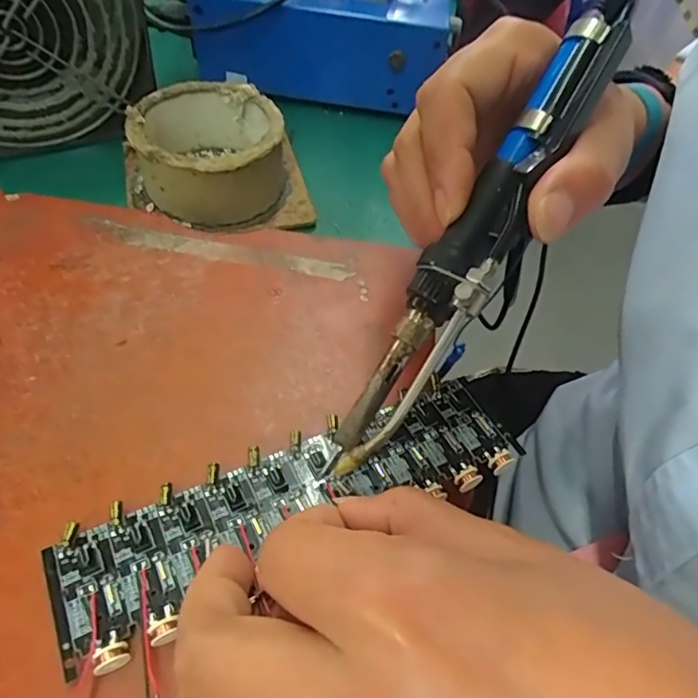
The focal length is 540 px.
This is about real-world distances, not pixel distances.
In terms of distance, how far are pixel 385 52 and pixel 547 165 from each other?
9.94 inches

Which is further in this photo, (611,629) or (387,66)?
(387,66)

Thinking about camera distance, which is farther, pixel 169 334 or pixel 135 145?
pixel 135 145

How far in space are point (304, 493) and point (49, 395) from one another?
4.19 inches

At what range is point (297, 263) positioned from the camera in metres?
0.268

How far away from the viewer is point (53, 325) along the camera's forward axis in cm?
23.1

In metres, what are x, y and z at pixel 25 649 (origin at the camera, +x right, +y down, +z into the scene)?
(-0.093, 0.086, 0.156)

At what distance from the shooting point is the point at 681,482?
0.189 metres

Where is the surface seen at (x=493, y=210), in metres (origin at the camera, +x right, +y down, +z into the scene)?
(0.050, -0.048, 0.190)

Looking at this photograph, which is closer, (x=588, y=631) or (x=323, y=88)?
(x=588, y=631)

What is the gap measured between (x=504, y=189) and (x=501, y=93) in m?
0.036

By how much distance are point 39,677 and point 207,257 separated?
7.03 inches

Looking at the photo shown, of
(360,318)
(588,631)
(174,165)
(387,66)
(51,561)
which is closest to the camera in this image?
(588,631)

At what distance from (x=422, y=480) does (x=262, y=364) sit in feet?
0.271

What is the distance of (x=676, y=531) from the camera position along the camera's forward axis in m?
0.188

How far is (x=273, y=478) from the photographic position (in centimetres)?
19.3

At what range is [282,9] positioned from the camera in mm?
370

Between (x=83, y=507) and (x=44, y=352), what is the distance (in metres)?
0.072

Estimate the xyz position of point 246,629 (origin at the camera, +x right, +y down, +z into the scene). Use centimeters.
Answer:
(-2.3, 6.4, 12.3)

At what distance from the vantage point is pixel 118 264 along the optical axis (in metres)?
0.255

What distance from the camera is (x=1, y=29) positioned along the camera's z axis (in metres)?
0.298

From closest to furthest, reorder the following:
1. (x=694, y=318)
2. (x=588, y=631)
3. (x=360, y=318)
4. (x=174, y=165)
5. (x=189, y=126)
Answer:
1. (x=588, y=631)
2. (x=694, y=318)
3. (x=360, y=318)
4. (x=174, y=165)
5. (x=189, y=126)

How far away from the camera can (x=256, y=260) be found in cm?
26.6
